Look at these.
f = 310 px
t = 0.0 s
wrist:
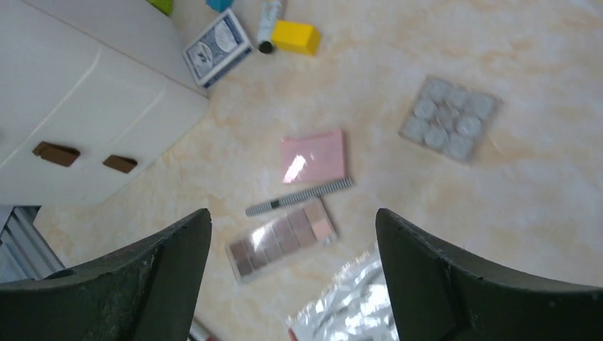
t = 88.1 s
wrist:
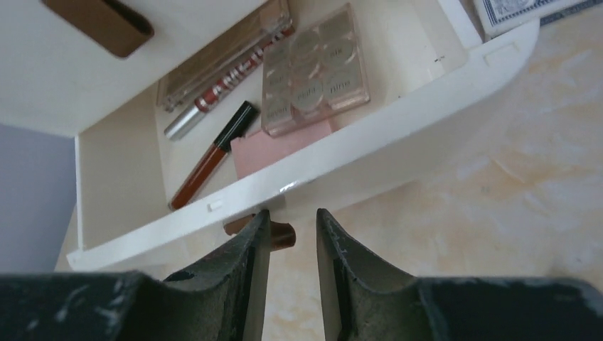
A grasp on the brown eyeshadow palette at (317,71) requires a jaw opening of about 6.5 cm.
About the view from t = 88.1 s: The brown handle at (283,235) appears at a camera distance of 16.4 cm.
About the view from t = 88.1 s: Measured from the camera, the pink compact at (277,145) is 19.4 cm away.
